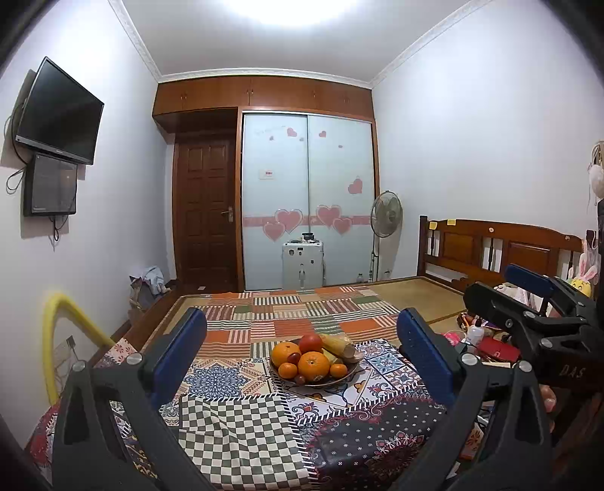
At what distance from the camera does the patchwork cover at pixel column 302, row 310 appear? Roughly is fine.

49 inches

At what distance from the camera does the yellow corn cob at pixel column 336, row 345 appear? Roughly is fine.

18 inches

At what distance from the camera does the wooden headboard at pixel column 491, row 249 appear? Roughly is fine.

44 inches

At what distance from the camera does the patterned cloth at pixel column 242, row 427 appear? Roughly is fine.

11 inches

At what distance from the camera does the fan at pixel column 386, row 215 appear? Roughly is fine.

79 inches

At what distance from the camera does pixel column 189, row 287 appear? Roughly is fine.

108 inches

